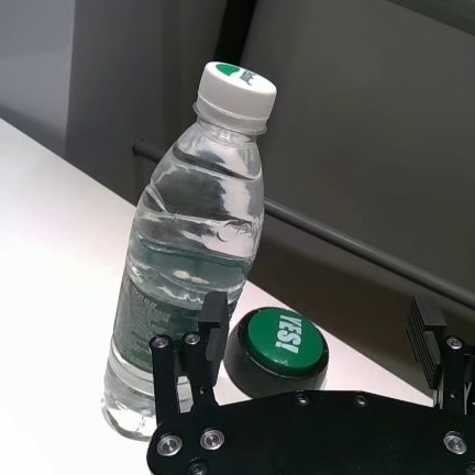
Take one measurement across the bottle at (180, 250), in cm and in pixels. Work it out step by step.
Physical size ≈ 5.9 cm
Edges: (130, 235), (250, 271)
Apparent size = √((250 − 130)² + (271 − 235)²) = 125 px
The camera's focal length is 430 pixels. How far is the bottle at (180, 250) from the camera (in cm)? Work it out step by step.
Distance from the camera = focal length × physical size ÷ apparent size = 430 × 5.9 ÷ 125 = 20.3 cm
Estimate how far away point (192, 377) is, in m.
0.128
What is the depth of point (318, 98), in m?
0.755
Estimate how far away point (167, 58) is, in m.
0.651
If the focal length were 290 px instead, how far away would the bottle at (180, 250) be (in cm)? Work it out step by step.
Distance from the camera = focal length × physical size ÷ apparent size = 290 × 5.9 ÷ 125 = 13.7 cm
